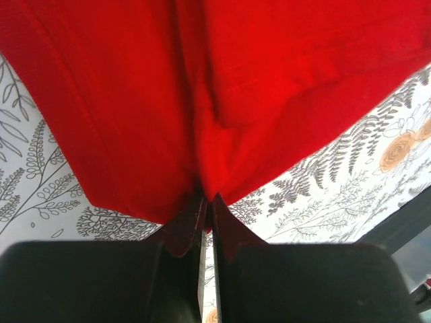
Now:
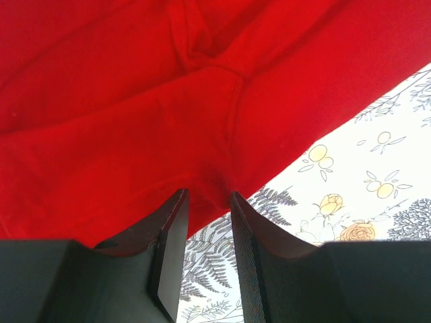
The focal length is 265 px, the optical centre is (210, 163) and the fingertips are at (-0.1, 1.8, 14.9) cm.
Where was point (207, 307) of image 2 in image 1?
[302, 210]
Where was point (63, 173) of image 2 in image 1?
out of view
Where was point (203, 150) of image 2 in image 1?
out of view
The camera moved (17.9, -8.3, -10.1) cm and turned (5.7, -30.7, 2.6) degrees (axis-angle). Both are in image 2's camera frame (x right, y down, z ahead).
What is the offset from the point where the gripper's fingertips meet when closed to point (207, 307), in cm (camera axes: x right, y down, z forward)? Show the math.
In image 1: (302, 210)
Lens distortion: small
Without the rotation = (302, 210) rotated by (-5.7, 30.7, -2.6) degrees = (536, 257)
Parallax in x = 536 - 207 = 329 px
Pixels from centre = 536 - 210 = 326 px
Depth = (focal length * move right - pixels from centre * move ahead) / parallax = (265 * 17.9 - 326 * (-10.1)) / 329 = (4743.5 - (-3292.6)) / 329 = 8036.1 / 329 = 24.4 cm
Right of the camera = (x - centre x) * depth / focal length = (207 - 210) * 24.4 / 265 = -0.3 cm
Down from the camera = (y - centre y) * depth / focal length = (307 - 163) * 24.4 / 265 = 13.3 cm
Offset = (right, down, depth) - fingertips = (-0.3, 13.3, 24.4) - (-0.1, 1.8, 14.9) = (-0.2, 11.5, 9.5) cm
Between the fingers? no
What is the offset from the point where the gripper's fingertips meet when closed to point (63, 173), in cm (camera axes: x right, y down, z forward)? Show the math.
In image 1: out of view, so can't triangulate
Estimated depth: about 17.0 cm
Right of the camera = (x - centre x) * depth / focal length = (63 - 210) * 17.0 / 265 = -9.4 cm
Down from the camera = (y - centre y) * depth / focal length = (173 - 163) * 17.0 / 265 = 0.6 cm
Offset = (right, down, depth) - fingertips = (-9.4, 0.6, 17.0) - (-0.1, 1.8, 14.9) = (-9.3, -1.2, 2.1) cm
Between the fingers? no
